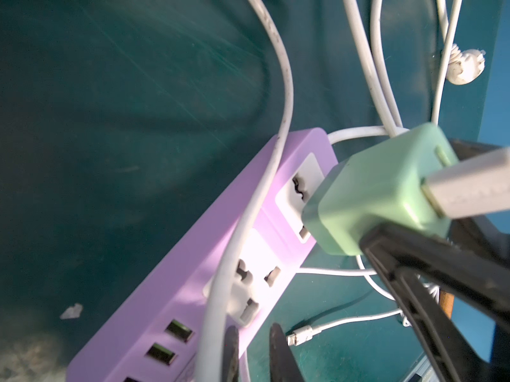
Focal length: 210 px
Left or right: where is the power strip relative to the jaws? Use a full sentence. For alignment with the power strip, the direction of travel is left.
Determine how far the end effector tips are from the green adapter. Use a full sentence. The gap from the gripper tips to the green adapter is around 0.073 m.
Work out how far the power strip is from the camera's viewpoint. Use a full sentence. In camera coordinates, the power strip has a depth of 0.076 m.
